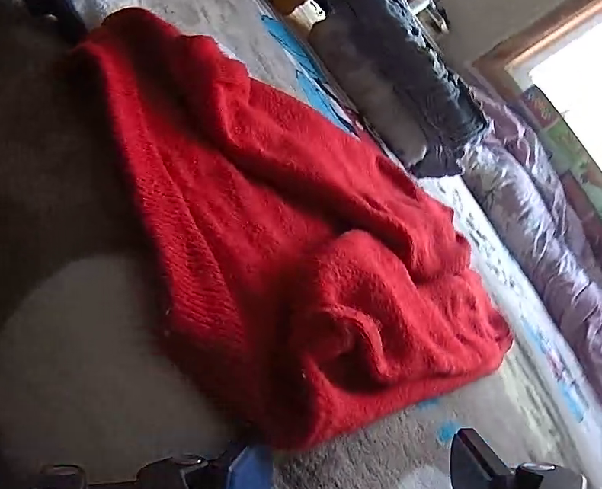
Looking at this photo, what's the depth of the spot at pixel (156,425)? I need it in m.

Around 0.131 m.

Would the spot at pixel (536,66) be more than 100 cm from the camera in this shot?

Yes.

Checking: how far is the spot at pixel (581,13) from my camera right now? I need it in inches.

Around 73.5 in.

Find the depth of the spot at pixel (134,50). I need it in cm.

Around 20.7 cm.

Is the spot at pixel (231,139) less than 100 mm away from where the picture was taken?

No.

